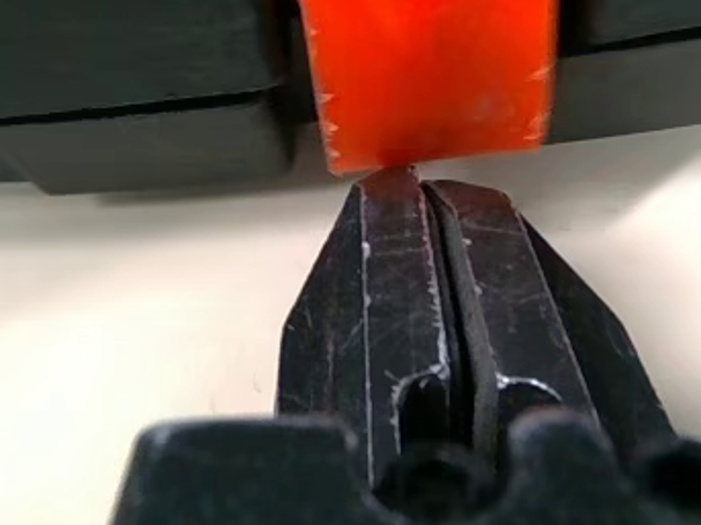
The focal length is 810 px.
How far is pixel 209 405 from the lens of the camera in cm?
10.9

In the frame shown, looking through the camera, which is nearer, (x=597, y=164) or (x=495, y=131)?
(x=495, y=131)

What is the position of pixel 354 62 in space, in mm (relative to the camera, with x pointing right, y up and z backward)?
(1, 23, -92)

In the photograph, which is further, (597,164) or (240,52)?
(597,164)

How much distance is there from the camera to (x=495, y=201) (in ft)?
0.349

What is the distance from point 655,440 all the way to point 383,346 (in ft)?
0.078

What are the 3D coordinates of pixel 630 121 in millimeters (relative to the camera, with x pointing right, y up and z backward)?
(40, 20, -114)

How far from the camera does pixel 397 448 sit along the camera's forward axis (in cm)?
6.5

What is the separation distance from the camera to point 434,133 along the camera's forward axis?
0.338ft

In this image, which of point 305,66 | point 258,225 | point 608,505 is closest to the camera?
point 608,505

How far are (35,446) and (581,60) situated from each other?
0.281 feet

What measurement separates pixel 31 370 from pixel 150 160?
0.033 metres

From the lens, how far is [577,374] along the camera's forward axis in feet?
0.229

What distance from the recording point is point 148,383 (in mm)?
112

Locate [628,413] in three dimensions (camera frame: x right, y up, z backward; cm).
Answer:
(2.3, -1.2, -6.8)

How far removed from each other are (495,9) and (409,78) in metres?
0.013

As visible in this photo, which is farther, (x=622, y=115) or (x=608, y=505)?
(x=622, y=115)

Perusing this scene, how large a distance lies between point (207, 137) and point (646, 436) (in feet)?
0.215

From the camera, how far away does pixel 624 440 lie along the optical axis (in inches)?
2.62

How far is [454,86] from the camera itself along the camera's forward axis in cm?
9.4

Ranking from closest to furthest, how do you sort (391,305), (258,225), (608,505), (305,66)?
(608,505) < (391,305) < (305,66) < (258,225)

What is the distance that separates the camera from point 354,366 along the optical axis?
70 mm

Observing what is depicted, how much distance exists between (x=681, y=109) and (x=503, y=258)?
42mm
